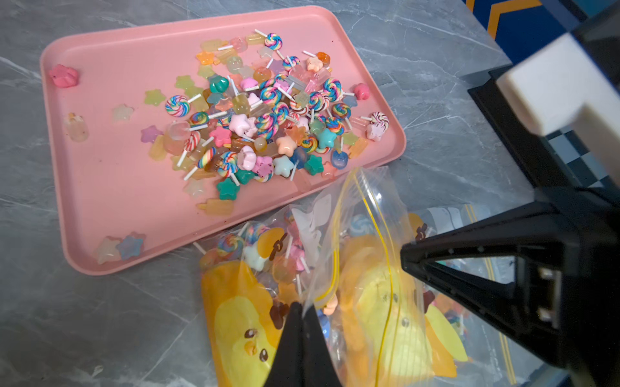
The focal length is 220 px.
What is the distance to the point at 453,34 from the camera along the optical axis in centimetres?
40.8

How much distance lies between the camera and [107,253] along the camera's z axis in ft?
0.63

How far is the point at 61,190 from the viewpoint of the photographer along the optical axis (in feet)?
0.65

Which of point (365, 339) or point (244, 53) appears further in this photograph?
point (244, 53)

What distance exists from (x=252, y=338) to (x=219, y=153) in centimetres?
16.6

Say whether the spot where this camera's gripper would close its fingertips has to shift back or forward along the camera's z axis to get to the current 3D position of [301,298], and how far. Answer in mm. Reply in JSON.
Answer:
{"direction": "forward", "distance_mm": 73}

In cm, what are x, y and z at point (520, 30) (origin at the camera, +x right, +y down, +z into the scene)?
(44.4, -30.6, 44.3)

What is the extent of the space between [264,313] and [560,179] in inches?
16.15

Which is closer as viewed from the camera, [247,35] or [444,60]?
[247,35]

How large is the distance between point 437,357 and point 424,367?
0.02 metres

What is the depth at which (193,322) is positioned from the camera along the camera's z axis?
0.632 feet

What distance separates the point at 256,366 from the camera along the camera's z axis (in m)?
0.16

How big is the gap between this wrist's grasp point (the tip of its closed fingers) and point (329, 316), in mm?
83

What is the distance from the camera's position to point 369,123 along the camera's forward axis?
297 mm

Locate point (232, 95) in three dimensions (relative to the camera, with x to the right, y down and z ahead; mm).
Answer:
(-86, -107, 264)

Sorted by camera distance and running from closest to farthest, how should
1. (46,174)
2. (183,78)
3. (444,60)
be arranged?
1. (46,174)
2. (183,78)
3. (444,60)

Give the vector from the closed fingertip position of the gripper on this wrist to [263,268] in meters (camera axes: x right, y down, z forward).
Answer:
(-0.035, 0.013, 0.091)

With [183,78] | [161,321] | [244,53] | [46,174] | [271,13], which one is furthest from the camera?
[271,13]

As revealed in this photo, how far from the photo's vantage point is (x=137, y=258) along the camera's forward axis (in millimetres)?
197

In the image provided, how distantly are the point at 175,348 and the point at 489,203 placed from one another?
0.39 m

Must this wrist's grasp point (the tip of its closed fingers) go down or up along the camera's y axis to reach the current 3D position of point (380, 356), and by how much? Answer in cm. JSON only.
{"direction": "down", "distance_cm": 6.8}

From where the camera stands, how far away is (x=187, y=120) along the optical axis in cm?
25.1

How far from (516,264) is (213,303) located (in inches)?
7.80

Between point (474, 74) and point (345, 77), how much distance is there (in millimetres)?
247

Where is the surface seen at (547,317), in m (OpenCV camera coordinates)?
(0.118, 0.057, 0.104)

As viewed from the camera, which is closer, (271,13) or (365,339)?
(365,339)

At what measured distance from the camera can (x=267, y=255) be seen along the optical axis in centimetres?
19.0
